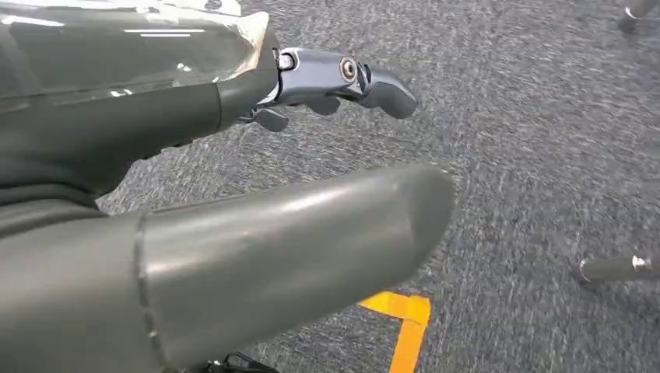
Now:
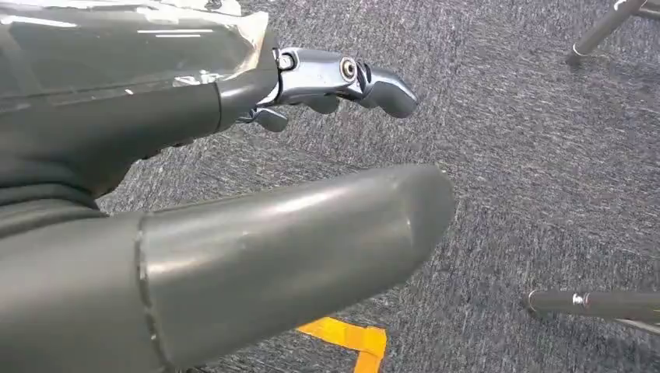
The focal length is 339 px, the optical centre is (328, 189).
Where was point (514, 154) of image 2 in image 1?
[561, 123]
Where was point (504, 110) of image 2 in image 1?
[550, 80]
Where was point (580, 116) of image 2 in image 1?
[634, 82]
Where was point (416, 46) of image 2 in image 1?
[455, 19]
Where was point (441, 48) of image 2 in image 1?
[482, 20]
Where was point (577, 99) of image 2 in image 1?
[630, 66]
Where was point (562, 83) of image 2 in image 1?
[613, 49]
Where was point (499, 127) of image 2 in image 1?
[544, 96]
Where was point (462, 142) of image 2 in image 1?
[505, 113]
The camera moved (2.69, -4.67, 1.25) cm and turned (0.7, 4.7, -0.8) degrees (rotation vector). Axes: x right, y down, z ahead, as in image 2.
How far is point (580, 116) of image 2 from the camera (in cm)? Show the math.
In image 1: (634, 82)
Lens distortion: small
Without the rotation = (634, 82) rotated by (-0.7, -4.7, 0.8) degrees = (587, 97)
Shift in y = 97 - 116 = -19 px
Pixels from centre = 97 - 189 = -92 px
Depth = (focal length · move down - pixels from centre · move ahead) / shift = (339 · (-4.67) - (-92) · 1.25) / (-19) = (-1583.13 - (-115)) / (-19) = -1468.13 / (-19) = 77.3 cm
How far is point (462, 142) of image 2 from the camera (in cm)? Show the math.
In image 1: (505, 113)
Lens distortion: small
Without the rotation = (505, 113) rotated by (-0.7, -4.7, 0.8) degrees = (472, 122)
Shift in y = 122 - 142 = -20 px
Pixels from centre = 122 - 189 = -67 px
Depth = (focal length · move down - pixels from centre · move ahead) / shift = (339 · (-4.67) - (-67) · 1.25) / (-20) = (-1583.13 - (-83.75)) / (-20) = -1499.38 / (-20) = 75.0 cm
